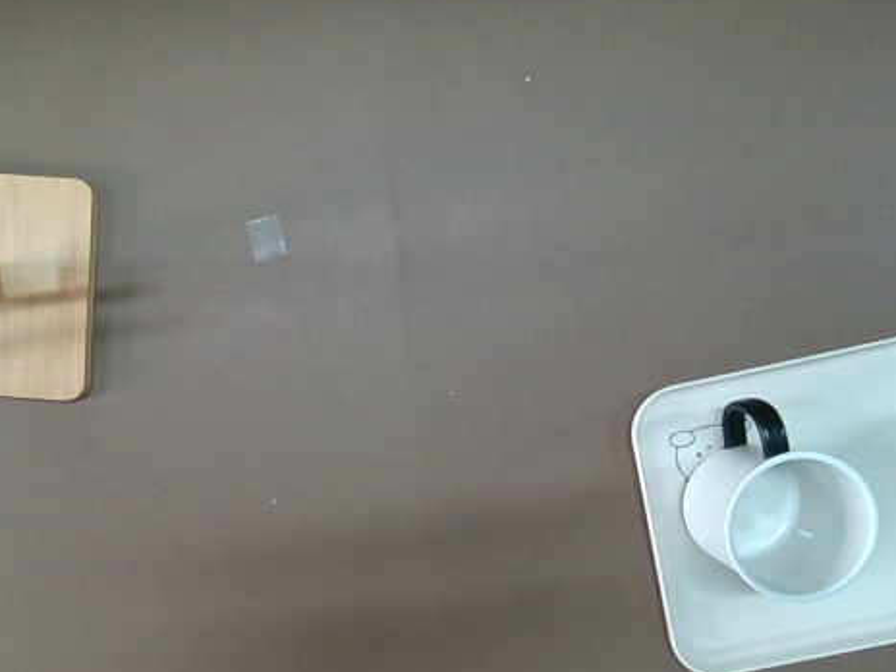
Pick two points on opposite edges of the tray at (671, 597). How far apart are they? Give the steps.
Physical size ≈ 22.0 cm
Opposite edges: (795, 359), (853, 651)
Size in the image = √((853 - 795)² + (651 - 359)²) = 298 px
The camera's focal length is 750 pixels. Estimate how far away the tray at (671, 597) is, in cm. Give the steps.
Distance = focal length · physical size / size in the image = 750 · 22.0 / 298 = 55.4 cm
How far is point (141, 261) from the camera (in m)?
0.545
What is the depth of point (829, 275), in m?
0.529
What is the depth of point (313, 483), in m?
0.553
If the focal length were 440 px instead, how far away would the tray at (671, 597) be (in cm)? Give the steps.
Distance = focal length · physical size / size in the image = 440 · 22.0 / 298 = 32.5 cm
